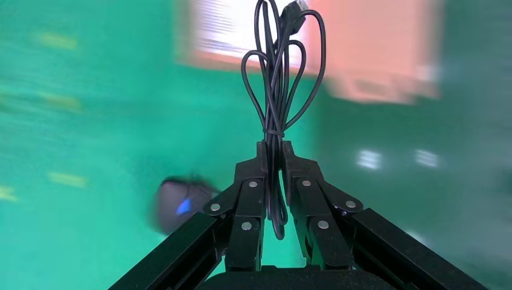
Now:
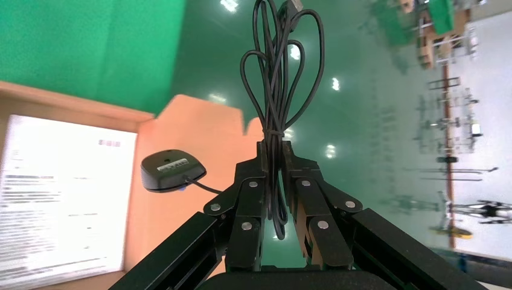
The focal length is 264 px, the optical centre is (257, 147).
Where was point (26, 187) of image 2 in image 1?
out of view
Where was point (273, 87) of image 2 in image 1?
moved
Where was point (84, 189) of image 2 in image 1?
out of view
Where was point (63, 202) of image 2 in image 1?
out of view
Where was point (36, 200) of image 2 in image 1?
out of view
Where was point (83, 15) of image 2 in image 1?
out of view
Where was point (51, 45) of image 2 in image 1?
out of view
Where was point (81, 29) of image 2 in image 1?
out of view
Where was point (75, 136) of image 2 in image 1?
out of view
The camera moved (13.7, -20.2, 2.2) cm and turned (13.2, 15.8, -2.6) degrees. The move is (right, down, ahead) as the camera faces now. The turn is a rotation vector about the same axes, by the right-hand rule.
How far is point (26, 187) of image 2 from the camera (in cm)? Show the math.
In image 1: out of view, so can't triangulate
Depth by eye ≈ 31.1 cm
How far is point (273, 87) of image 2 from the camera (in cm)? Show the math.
In image 1: it moved, so can't triangulate
Depth by eye ≈ 14.0 cm
